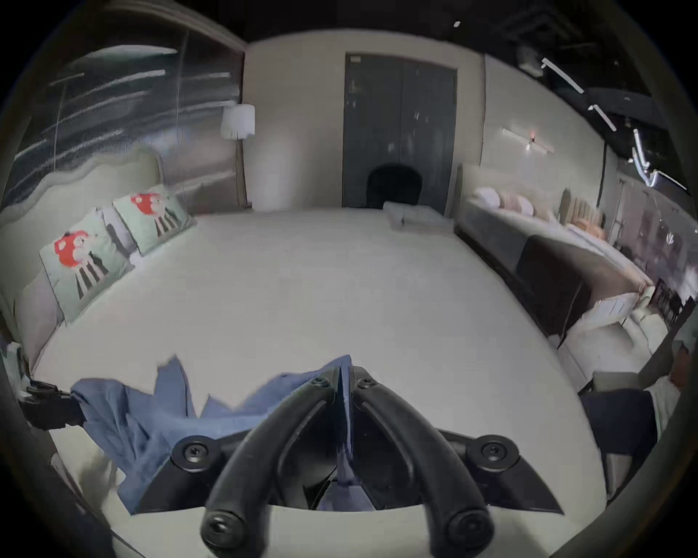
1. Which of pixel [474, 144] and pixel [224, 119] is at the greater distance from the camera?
pixel [474, 144]
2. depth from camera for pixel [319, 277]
53 cm
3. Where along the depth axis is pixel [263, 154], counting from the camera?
225 cm
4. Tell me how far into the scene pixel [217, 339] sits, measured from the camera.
33 cm
